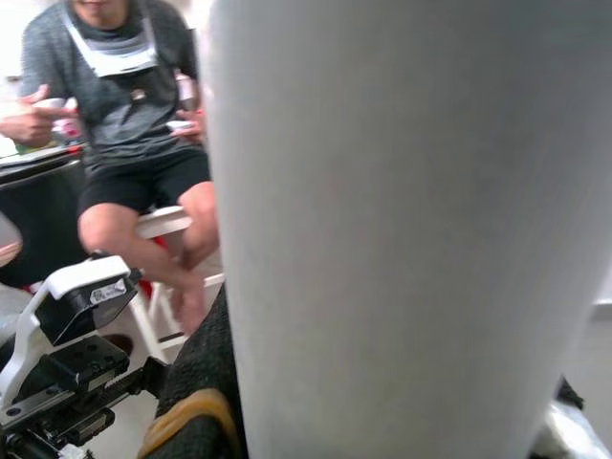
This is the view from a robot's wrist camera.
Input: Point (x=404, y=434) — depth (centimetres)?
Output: The depth is 6.6 centimetres.
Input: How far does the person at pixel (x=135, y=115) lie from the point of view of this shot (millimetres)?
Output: It's roughly 1030 millimetres from the lens.
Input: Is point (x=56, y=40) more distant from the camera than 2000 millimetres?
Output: No
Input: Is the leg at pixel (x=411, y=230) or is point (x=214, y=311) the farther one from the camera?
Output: Point (x=214, y=311), I'd say.
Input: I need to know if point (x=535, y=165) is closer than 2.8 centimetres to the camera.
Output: No
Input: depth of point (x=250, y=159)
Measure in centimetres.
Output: Approximately 5.5 centimetres.
